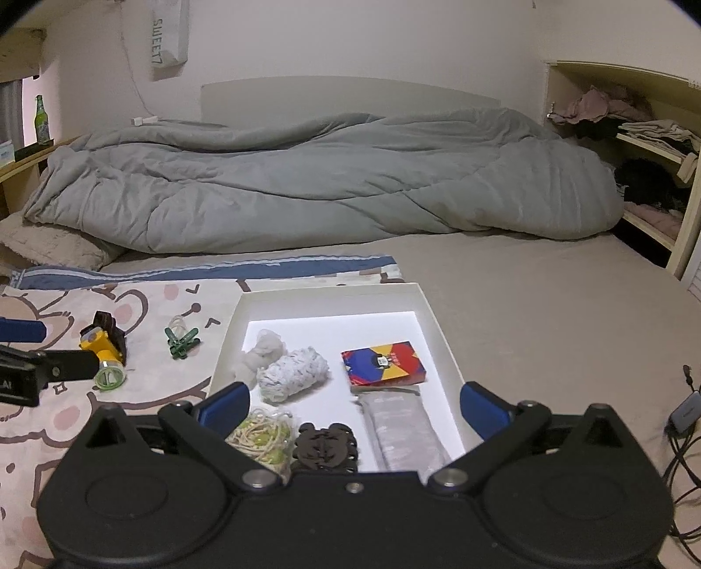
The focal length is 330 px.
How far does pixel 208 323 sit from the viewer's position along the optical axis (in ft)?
1.558

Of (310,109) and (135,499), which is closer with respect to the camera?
(135,499)

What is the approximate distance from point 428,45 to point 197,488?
4.421 ft

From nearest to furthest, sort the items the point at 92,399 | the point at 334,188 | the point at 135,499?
the point at 135,499, the point at 92,399, the point at 334,188

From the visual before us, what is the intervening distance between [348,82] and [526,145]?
0.652m

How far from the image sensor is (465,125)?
0.911 metres

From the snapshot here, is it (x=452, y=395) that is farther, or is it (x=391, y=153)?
(x=391, y=153)

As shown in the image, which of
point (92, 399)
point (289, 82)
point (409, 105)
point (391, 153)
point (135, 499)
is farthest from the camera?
point (409, 105)

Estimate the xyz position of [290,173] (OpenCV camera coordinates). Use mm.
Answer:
(-156, -303, 705)

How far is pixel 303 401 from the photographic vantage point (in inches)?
14.27

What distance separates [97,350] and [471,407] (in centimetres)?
46.9

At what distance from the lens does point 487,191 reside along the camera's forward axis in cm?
73.7

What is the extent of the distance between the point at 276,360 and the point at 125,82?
1.278 metres

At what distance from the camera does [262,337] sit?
0.402 metres

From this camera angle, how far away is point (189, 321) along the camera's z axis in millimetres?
467

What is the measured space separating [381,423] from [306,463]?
3.63 inches

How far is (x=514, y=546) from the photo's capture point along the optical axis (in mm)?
36

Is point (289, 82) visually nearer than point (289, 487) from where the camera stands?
No

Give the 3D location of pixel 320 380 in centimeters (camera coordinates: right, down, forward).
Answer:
(-4.4, 8.9, 37.6)

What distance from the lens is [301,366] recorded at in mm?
358

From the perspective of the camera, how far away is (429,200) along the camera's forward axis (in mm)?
724

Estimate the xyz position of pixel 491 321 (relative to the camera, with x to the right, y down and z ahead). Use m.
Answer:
(0.220, 0.027, 0.509)

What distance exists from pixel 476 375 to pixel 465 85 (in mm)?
1154
